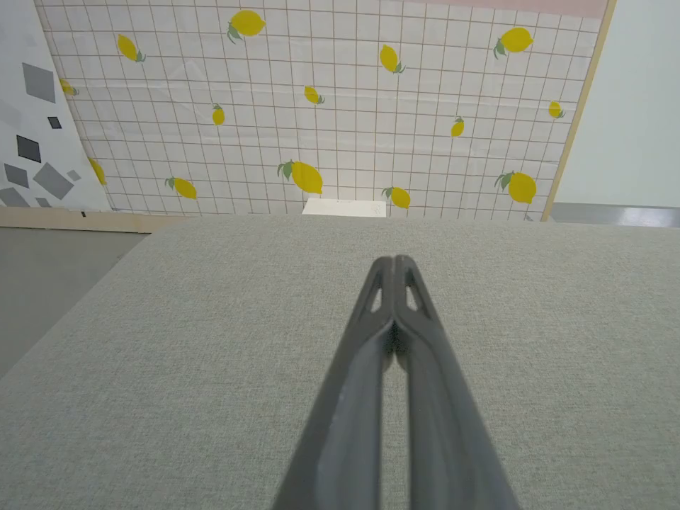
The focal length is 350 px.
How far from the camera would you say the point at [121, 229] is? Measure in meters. 1.127 m
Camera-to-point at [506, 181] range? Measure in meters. 0.900 m
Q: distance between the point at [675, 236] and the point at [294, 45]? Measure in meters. 0.800 m
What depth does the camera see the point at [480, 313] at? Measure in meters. 0.293 m
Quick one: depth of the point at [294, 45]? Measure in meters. 0.773 m
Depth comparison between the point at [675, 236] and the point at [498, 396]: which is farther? the point at [675, 236]
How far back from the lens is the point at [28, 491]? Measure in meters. 0.208 m
